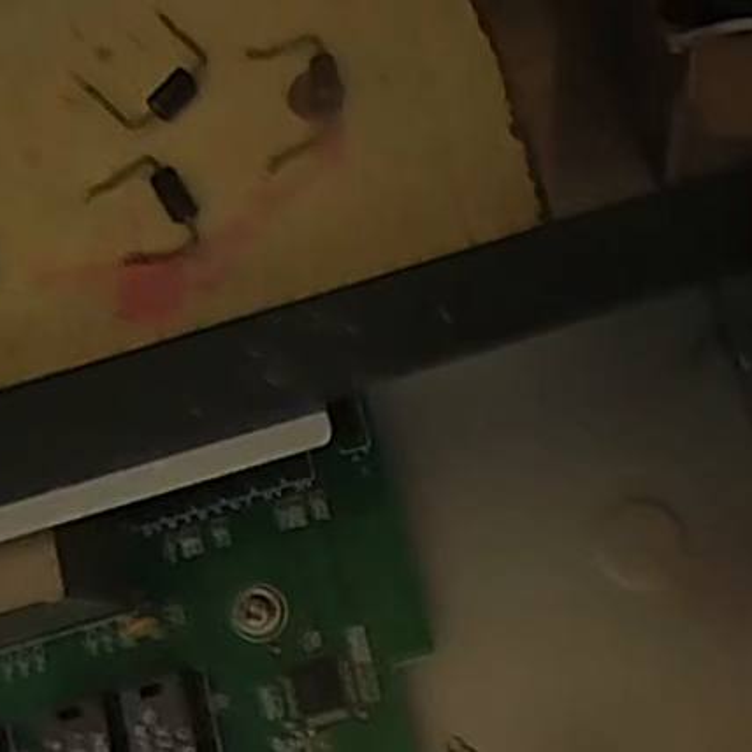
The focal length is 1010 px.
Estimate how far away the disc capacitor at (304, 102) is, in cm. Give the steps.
Edge pixels: (289, 38), (309, 152)
Actual span ≈ 2.1 cm
Span in the image = √((309 - 289)² + (152 - 38)²) = 116 px
Depth = focal length · actual span / span in the image = 1010 · 2.1 / 116 = 18.3 cm
